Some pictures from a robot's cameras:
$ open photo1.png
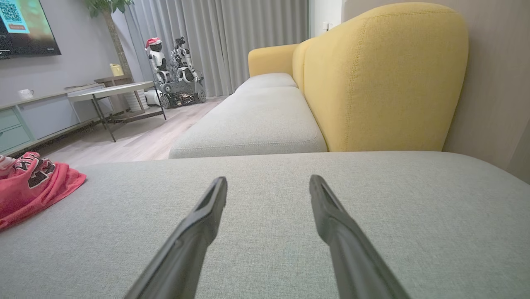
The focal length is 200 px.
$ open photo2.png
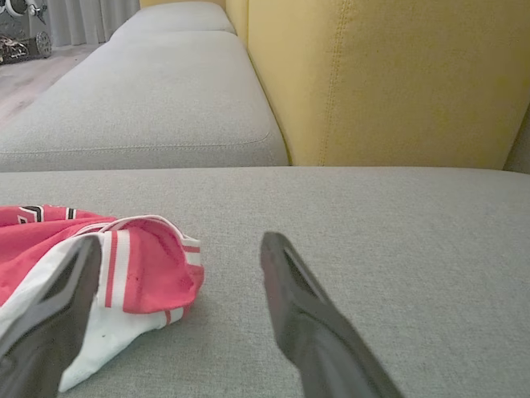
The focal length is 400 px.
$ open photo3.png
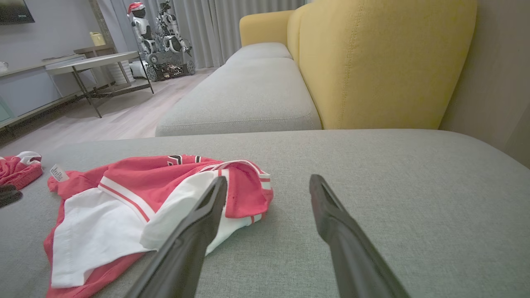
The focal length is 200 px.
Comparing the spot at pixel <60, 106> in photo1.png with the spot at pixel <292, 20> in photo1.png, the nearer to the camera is the spot at pixel <60, 106> in photo1.png.
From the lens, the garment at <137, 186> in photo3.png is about 29 cm away.
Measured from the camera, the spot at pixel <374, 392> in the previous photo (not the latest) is 7 cm away.
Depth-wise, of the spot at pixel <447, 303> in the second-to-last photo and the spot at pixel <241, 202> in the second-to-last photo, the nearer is the spot at pixel <447, 303> in the second-to-last photo.
